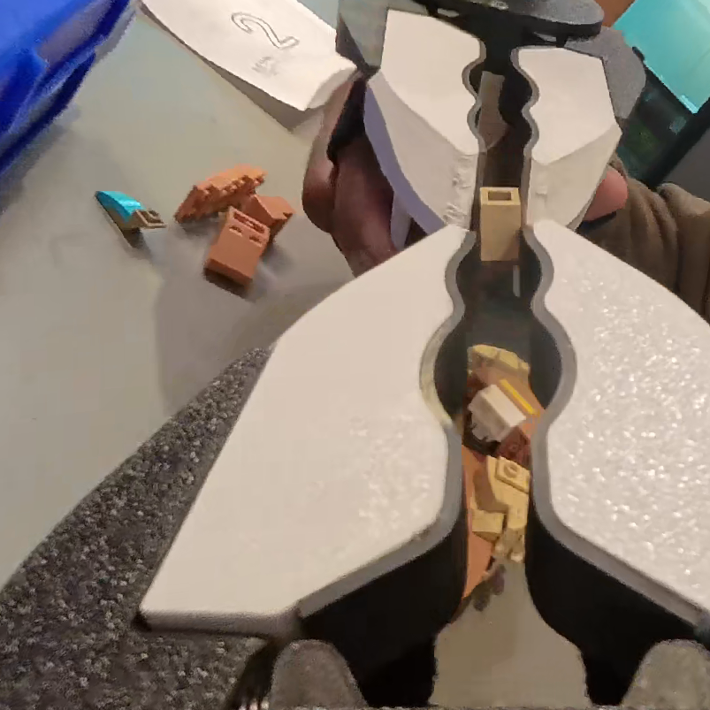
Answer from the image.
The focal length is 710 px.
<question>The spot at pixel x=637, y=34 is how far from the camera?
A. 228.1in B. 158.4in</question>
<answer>B. 158.4in</answer>
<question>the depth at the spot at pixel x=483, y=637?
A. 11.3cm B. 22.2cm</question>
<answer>B. 22.2cm</answer>
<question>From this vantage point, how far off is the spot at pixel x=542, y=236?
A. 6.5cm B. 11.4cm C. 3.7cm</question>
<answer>B. 11.4cm</answer>
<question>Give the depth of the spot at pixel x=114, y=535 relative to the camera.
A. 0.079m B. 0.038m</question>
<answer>A. 0.079m</answer>
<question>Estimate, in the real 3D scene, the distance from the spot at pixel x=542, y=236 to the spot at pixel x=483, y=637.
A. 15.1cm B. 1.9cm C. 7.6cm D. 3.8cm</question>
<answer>A. 15.1cm</answer>
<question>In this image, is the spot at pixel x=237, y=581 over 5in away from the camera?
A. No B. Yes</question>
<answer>A. No</answer>
